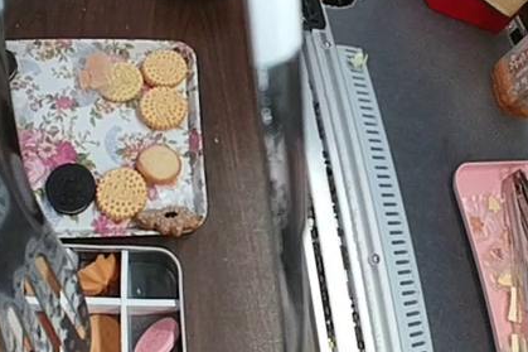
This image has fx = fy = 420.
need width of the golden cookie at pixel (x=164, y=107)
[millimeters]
Approximately 48 mm.

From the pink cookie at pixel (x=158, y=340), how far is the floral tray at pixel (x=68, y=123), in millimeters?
Approximately 223 mm.

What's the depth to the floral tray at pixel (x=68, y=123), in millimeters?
Approximately 370 mm.

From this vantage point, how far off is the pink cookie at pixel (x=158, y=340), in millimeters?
Approximately 295 mm.

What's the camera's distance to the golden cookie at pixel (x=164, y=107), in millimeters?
Approximately 401 mm.

